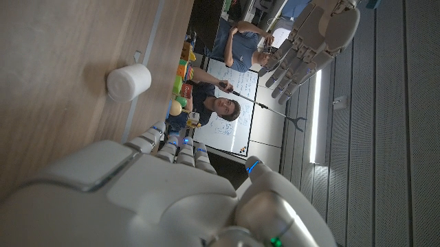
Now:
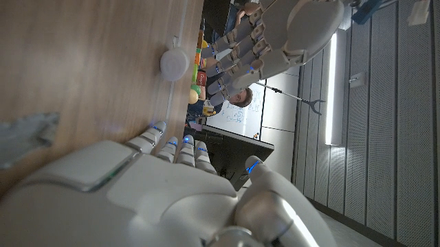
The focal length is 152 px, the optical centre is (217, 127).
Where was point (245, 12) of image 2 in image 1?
[238, 29]
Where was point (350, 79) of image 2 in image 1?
[334, 102]
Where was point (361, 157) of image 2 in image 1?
[343, 177]
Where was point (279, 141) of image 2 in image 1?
[266, 156]
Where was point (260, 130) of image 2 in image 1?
[248, 144]
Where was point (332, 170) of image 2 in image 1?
[315, 189]
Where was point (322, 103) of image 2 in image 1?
[307, 122]
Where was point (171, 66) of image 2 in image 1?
[119, 86]
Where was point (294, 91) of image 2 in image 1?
[282, 108]
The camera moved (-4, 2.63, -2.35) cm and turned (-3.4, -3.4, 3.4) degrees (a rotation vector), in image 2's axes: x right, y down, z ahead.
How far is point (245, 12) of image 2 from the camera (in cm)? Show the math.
Match in image 1: (238, 29)
Lens distortion: small, but non-square pixels can throw off triangulation
Depth by eye ≈ 175.4 cm
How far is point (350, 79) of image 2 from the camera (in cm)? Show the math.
Match in image 1: (334, 102)
Lens distortion: small
With the camera's turn undone = (334, 102) rotated by (3.4, 3.4, -3.4) degrees = (349, 83)
Disparity in y = 83 - 79 = 4 px, too small to triangulate
Depth by eye ≈ 157.4 cm
